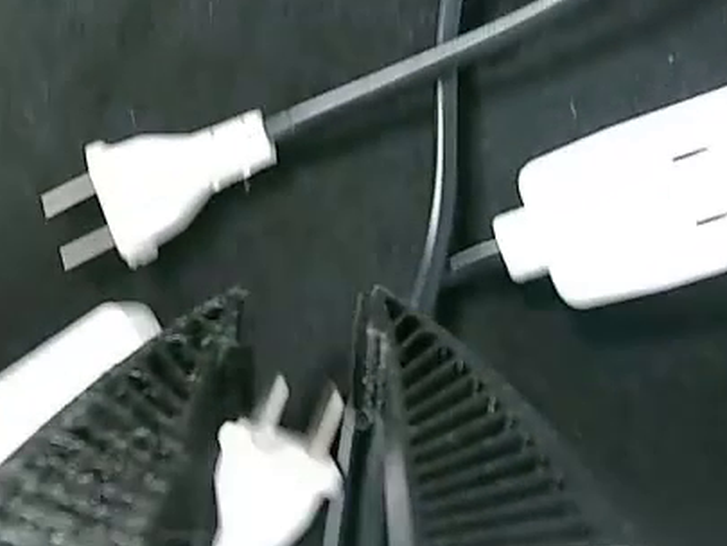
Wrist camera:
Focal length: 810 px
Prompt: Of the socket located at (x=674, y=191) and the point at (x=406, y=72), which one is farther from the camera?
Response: the point at (x=406, y=72)

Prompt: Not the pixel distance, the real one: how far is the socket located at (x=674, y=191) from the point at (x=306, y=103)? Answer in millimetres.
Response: ~75 millimetres

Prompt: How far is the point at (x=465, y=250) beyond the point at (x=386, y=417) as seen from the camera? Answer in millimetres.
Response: ~59 millimetres

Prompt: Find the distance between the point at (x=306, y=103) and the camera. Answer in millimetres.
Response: ~172 millimetres

